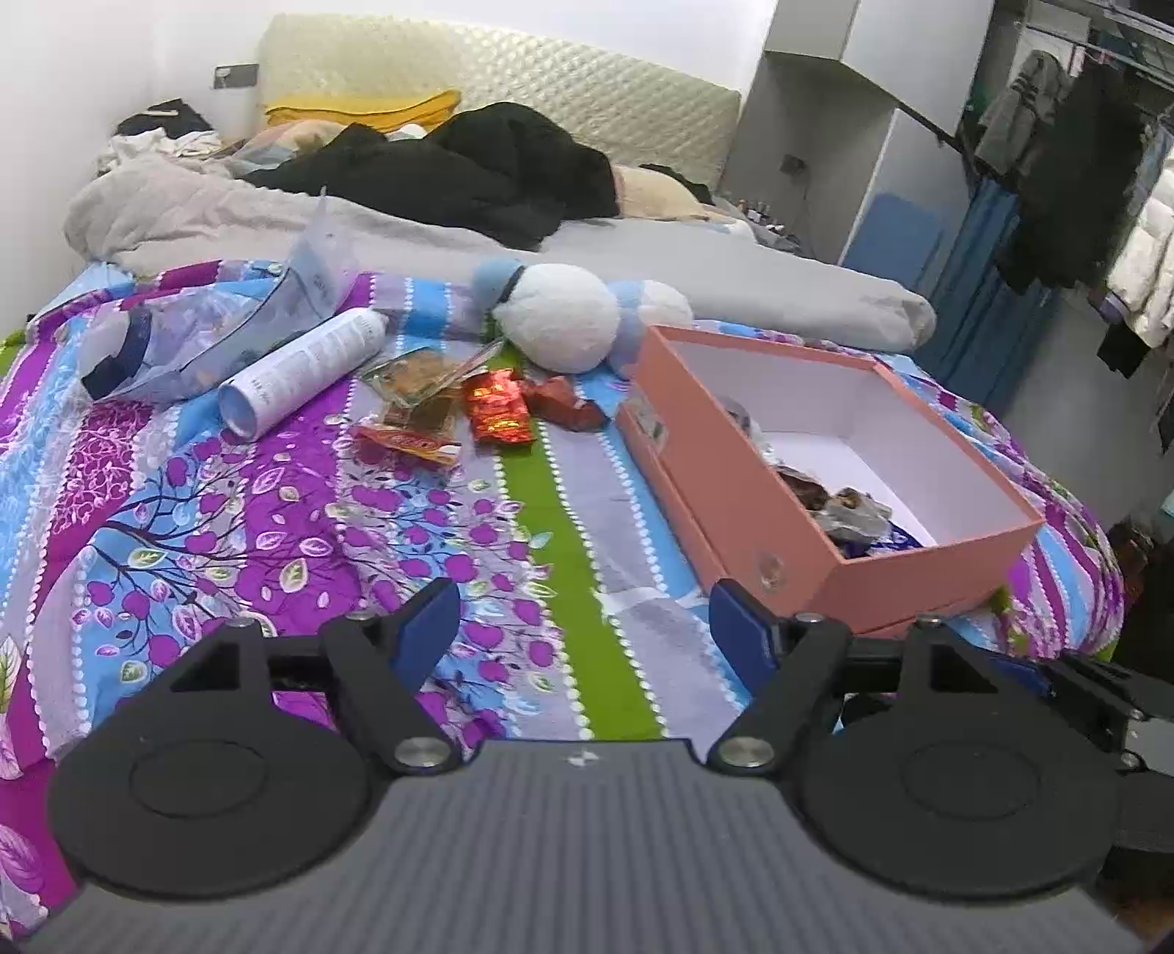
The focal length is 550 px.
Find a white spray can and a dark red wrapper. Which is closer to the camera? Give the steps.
White spray can: pixel (305, 371), depth ≈ 44.0 cm
Dark red wrapper: pixel (566, 401), depth ≈ 52.2 cm
Comparison: 44.0 < 52.2
Answer: white spray can
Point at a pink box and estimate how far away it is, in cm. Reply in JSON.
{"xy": [749, 500], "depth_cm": 35.6}
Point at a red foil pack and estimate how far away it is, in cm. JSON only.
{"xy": [501, 406], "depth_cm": 51.4}
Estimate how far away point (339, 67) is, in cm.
133.7
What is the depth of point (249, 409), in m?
0.388
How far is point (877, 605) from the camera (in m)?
0.328
